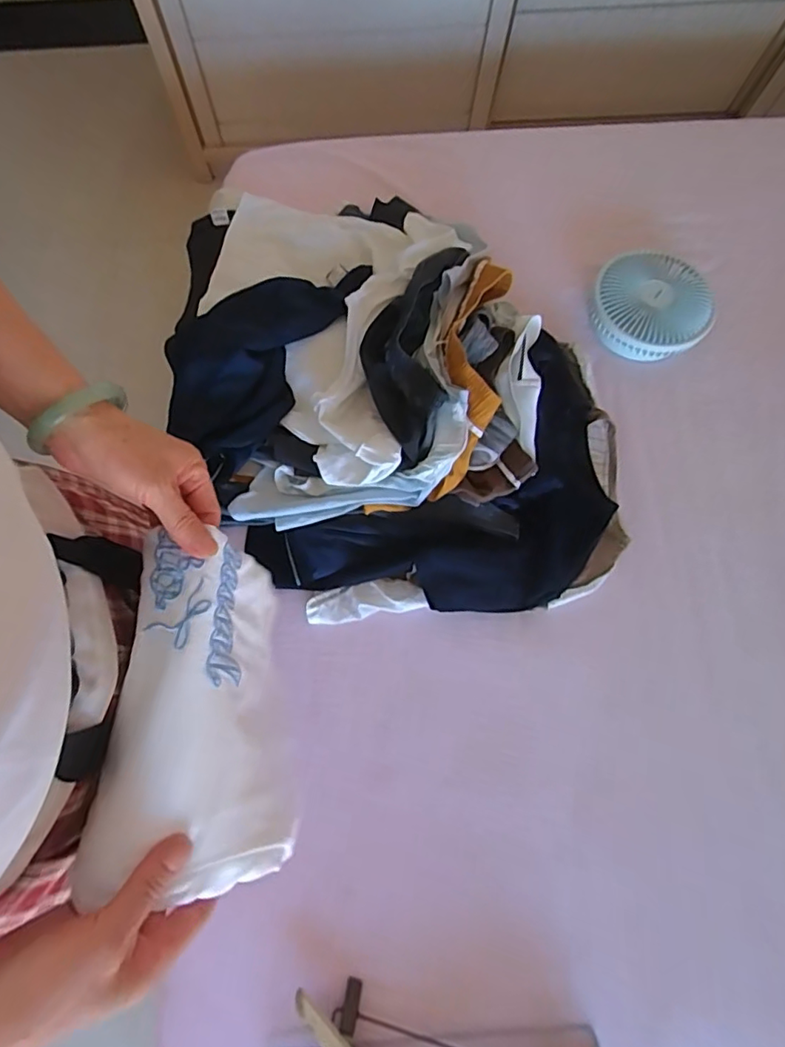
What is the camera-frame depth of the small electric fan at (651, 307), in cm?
89.7
